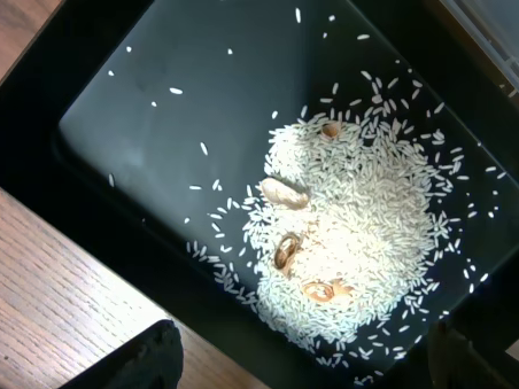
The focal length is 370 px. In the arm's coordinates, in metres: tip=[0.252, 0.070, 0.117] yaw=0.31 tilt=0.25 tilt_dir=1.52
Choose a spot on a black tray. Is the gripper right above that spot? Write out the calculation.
Black tray: at (51, 150)
Going straight down, the gripper lands at: (282, 218)
Error right in the picture ≈ -0.125 m
Error up in the picture ≈ 0.039 m
Picture right, in the arm's axes = (cos(yaw), sin(yaw)) = (cos(0.31), sin(0.31)) = (0.952, 0.305)
Picture up, in the arm's axes = (-sin(yaw), cos(yaw)) = (-0.305, 0.952)
Move = error right × picture right + error up × picture up = -0.125 × (0.952, 0.305) + 0.039 × (-0.305, 0.952) = (-0.131, -0.001) m
Target = tip + move = (0.252, 0.070) + (-0.131, -0.001) = (0.121, 0.069) m
Distance to move = √((-0.131)² + (-0.001)²) = 0.131 m
Lined up (within 0.02 m)? 0.131 ≥ 0.02, so no
